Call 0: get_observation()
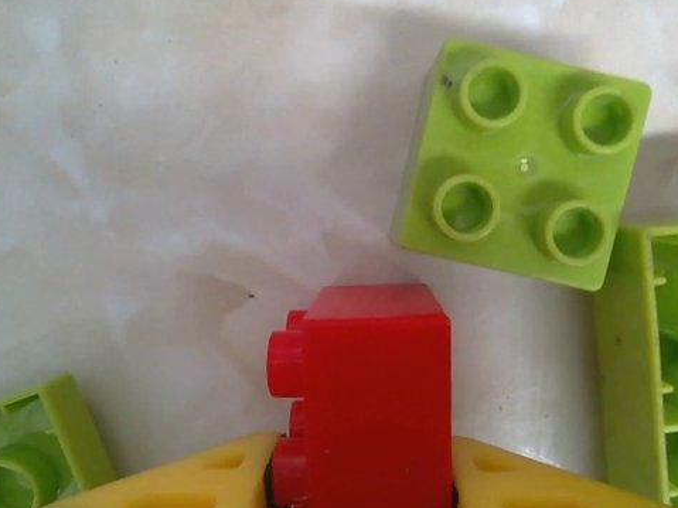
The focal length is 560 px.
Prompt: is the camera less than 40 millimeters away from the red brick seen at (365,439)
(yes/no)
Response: No.

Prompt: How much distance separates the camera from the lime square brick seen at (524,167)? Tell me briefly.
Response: Close to 79 millimeters.

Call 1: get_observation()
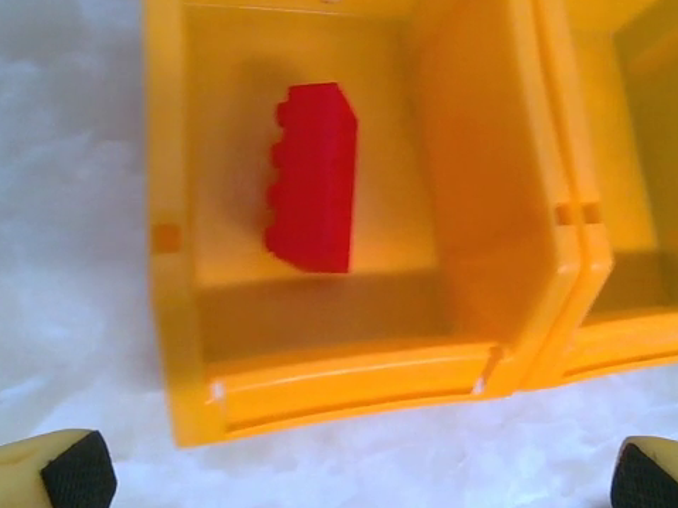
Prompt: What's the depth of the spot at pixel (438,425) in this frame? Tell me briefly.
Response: Roughly 225 millimeters from the viewpoint.

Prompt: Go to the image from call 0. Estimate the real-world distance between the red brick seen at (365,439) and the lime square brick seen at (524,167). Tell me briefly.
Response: Just about 44 millimeters.

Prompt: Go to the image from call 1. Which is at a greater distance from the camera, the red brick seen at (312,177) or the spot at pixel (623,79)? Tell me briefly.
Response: The spot at pixel (623,79) is further away.

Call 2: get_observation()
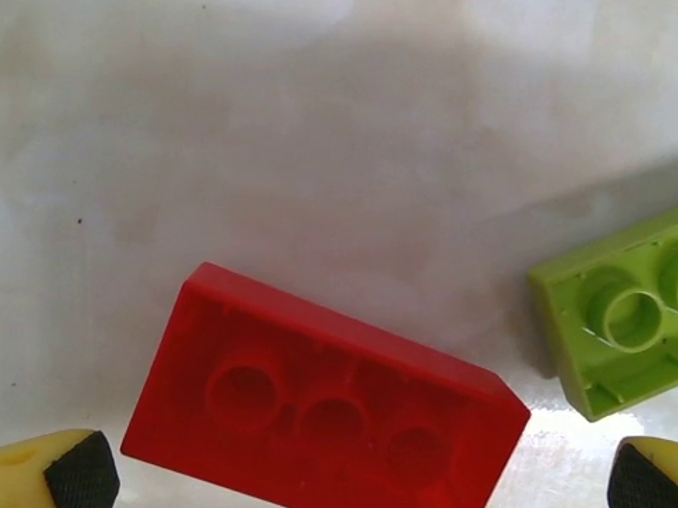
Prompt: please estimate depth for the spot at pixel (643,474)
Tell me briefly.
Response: Estimated at 82 millimeters.

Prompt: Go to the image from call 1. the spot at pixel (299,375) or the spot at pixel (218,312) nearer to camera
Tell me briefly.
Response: the spot at pixel (299,375)

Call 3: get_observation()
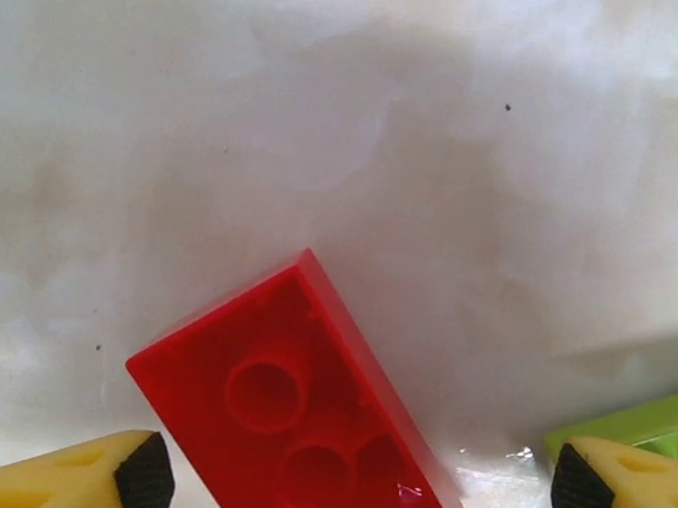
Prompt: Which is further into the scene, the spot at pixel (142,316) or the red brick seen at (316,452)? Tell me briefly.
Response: It would be the spot at pixel (142,316).

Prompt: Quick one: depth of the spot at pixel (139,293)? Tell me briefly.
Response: Roughly 109 millimeters.

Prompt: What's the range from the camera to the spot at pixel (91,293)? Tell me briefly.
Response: The camera is 109 millimeters from the spot at pixel (91,293).

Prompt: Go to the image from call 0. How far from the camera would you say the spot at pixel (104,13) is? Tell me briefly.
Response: Roughly 100 millimeters from the viewpoint.

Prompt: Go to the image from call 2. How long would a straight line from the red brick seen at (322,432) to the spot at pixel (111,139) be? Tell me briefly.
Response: Best guess: 67 millimeters.

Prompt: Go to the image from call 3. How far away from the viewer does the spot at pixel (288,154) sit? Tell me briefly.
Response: 103 millimeters from the camera.

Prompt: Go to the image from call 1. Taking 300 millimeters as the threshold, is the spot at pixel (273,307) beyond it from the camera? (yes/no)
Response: No.

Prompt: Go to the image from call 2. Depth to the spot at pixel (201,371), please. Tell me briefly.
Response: It's 96 millimeters away.

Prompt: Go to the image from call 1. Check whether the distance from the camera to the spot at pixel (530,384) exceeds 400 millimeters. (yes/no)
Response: No.

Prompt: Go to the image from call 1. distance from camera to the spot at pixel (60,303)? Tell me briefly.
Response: Roughly 198 millimeters from the viewpoint.

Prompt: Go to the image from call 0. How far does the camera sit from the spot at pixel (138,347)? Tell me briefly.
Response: It's about 104 millimeters away.

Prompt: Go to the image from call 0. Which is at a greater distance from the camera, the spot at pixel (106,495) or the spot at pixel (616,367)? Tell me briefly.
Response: I'd go with the spot at pixel (616,367).

